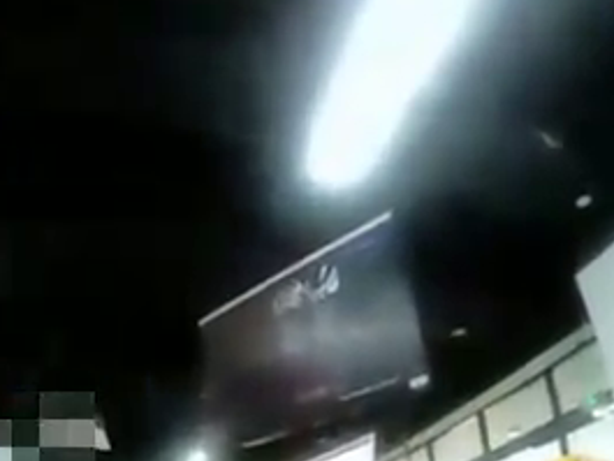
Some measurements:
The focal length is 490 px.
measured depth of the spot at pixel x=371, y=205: 2.65 metres
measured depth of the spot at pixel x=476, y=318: 3.31 metres
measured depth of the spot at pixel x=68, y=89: 2.02 metres
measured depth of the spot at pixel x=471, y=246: 2.89 metres
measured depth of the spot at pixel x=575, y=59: 2.09 metres
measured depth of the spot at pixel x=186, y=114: 2.20 metres
